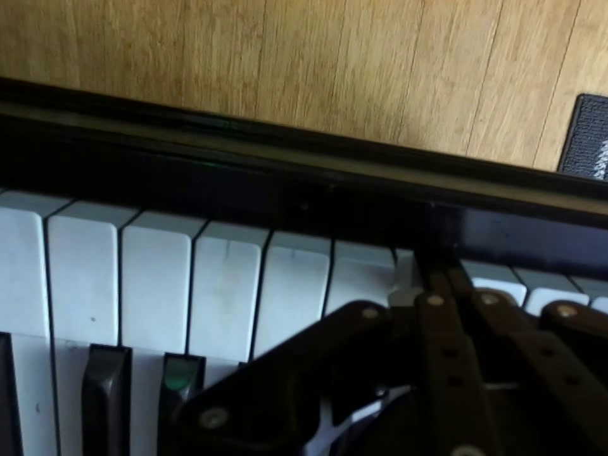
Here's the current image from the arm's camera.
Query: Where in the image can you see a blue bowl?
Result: Not in this picture.
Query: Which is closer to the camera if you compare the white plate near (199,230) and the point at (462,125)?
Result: Not in the image.
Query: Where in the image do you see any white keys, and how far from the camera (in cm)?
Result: (227,292), 16.6 cm
